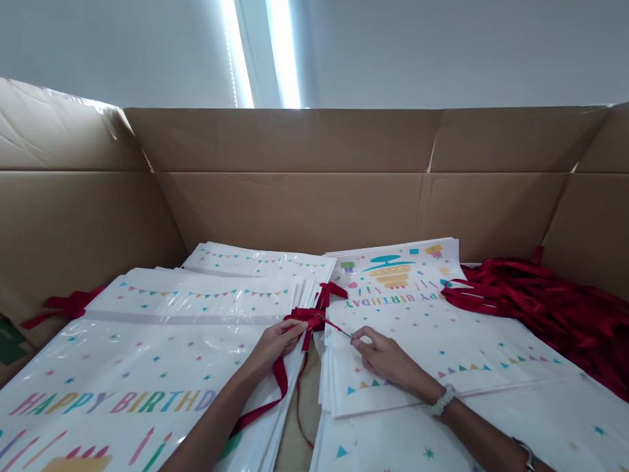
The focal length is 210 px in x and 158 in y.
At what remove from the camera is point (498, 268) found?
504 millimetres

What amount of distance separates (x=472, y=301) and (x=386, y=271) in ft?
0.822

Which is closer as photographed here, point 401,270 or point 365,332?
point 365,332

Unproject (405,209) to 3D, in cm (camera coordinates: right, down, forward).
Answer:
(25.9, -10.0, 56.8)

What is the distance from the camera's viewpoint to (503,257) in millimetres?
566

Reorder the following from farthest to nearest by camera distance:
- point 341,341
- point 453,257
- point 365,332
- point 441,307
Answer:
point 453,257
point 441,307
point 341,341
point 365,332

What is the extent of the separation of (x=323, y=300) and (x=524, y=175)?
66.5 cm

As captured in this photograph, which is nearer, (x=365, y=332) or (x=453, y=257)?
(x=365, y=332)

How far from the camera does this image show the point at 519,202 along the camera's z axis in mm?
479

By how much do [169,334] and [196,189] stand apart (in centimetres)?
45.6

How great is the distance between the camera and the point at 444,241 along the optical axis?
570 mm

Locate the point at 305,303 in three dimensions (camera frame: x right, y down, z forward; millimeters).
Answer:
(-15, 203, 495)

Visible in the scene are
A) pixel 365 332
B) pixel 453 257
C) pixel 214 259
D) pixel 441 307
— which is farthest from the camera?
pixel 214 259

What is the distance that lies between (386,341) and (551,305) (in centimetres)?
40.1

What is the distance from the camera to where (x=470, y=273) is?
0.566 meters

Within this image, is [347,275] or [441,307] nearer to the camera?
[441,307]

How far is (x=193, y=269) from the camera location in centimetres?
66.3

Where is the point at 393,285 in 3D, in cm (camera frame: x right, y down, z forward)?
(23.5, 19.5, 59.8)

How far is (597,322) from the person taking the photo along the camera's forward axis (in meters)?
0.317

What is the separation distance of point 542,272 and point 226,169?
0.921 metres

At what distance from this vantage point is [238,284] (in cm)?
56.9

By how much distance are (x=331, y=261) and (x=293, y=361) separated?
300 millimetres

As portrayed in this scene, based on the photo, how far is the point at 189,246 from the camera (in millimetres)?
749
